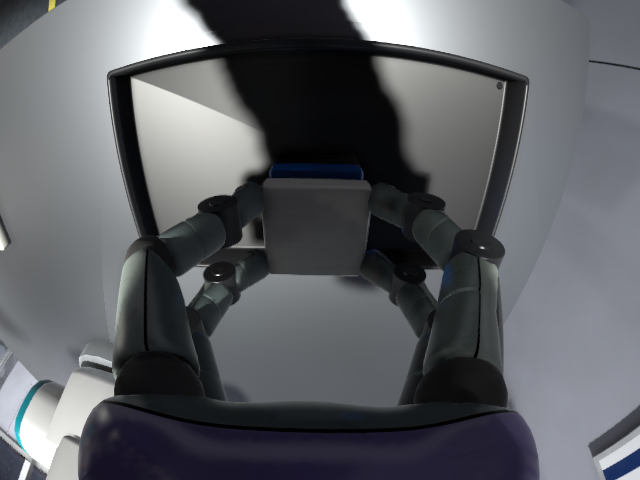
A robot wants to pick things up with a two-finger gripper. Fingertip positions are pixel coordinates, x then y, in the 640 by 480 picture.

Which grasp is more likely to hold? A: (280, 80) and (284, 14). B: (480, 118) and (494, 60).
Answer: A

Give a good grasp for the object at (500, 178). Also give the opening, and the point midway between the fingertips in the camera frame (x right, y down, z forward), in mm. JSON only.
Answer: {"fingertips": [[317, 25], [317, 67]], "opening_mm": 26, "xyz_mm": [-1, -110, 132]}

